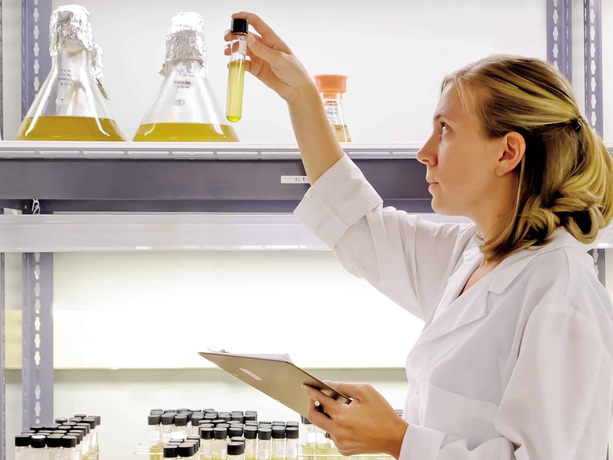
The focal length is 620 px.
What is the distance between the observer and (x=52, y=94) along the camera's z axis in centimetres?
127

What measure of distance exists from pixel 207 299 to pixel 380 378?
1.65 ft

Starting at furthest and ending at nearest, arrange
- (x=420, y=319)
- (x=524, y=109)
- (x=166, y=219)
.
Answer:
(x=420, y=319), (x=166, y=219), (x=524, y=109)

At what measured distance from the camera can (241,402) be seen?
1.62 metres

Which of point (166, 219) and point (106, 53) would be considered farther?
point (106, 53)

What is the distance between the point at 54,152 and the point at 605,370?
98cm

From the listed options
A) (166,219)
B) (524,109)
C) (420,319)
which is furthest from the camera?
(420,319)

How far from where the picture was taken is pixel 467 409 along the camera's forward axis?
0.93 metres

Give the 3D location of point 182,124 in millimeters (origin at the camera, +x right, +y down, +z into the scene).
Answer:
(-247, -211, 1228)

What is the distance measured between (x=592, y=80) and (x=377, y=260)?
0.73m

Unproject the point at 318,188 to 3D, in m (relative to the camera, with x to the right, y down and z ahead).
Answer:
(0.02, -0.08, 1.17)

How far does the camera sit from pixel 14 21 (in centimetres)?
151

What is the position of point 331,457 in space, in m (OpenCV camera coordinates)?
(0.05, 0.48, 1.29)

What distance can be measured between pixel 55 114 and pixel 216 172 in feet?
1.23

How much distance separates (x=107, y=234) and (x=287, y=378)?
1.63 ft

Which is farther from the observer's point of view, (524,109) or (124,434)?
(124,434)

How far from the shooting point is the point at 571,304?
33.8 inches

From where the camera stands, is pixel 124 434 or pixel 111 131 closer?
pixel 111 131

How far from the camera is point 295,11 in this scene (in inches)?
62.7

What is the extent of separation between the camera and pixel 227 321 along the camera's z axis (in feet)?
5.30

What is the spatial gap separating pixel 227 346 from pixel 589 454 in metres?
0.97

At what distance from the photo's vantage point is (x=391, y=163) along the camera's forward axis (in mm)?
1179

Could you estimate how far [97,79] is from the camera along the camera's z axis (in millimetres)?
1330
